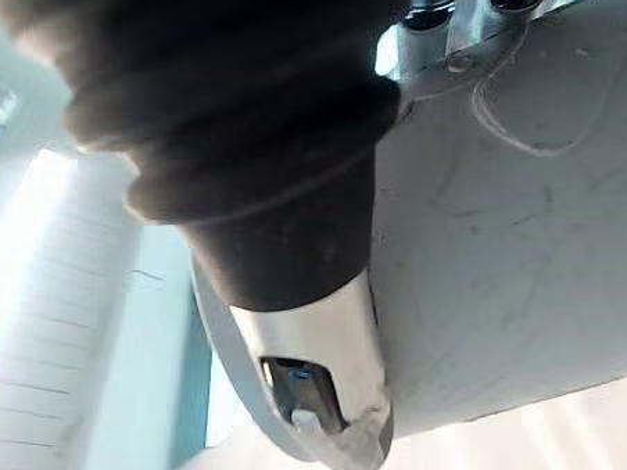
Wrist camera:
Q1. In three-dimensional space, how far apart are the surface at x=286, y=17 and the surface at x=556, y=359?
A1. approx. 78 mm

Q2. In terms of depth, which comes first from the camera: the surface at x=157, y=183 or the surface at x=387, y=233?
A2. the surface at x=157, y=183

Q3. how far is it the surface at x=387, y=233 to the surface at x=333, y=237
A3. approx. 22 mm

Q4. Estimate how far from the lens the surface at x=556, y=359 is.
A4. approx. 83 mm

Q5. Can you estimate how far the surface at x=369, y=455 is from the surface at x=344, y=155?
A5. approx. 62 mm

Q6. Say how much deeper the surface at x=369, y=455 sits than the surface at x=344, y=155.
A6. approx. 28 mm

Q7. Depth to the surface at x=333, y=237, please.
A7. approx. 64 mm

